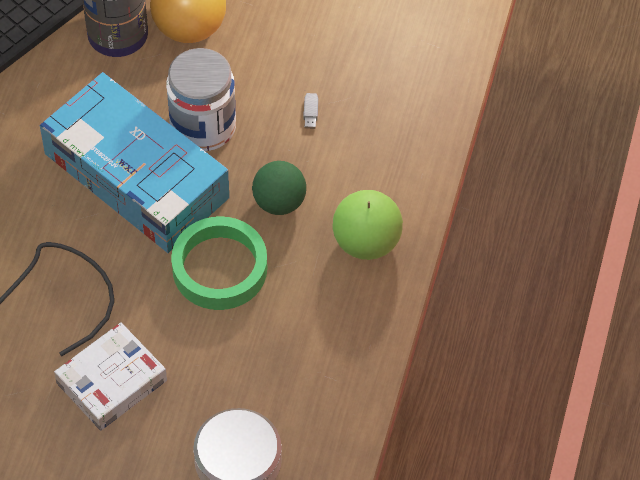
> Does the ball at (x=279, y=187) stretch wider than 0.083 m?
No
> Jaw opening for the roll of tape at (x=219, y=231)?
About 0.10 m
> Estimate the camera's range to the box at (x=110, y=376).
About 2.09 m
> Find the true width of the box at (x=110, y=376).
About 0.09 m
